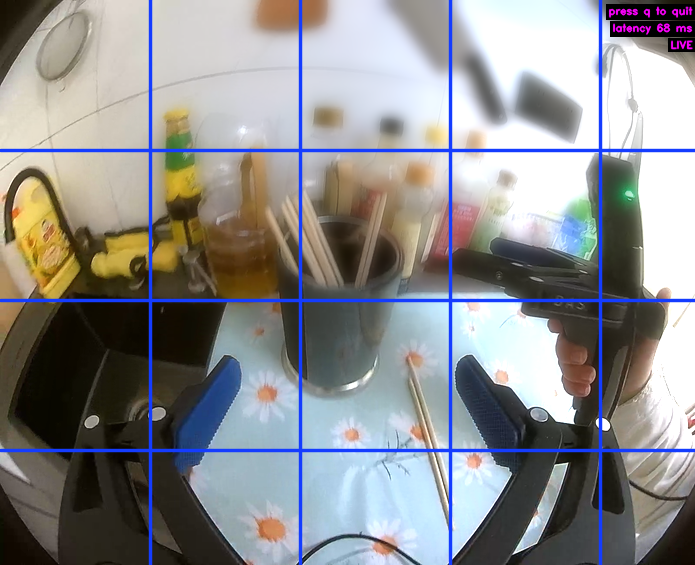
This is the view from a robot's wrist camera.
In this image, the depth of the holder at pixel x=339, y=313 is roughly 196mm.
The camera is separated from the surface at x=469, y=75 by 284mm.
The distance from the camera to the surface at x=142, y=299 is 351mm.
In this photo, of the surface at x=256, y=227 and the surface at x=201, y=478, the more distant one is the surface at x=256, y=227.
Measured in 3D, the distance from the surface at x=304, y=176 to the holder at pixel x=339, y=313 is 176mm.
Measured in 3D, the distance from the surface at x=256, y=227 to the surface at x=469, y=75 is 388mm.
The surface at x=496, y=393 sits 77mm from the camera.
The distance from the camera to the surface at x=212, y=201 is 306mm.
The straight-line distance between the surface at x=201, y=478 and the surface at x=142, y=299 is 307mm.
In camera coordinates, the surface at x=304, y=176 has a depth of 287mm.
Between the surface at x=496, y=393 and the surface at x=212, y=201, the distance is 353mm.
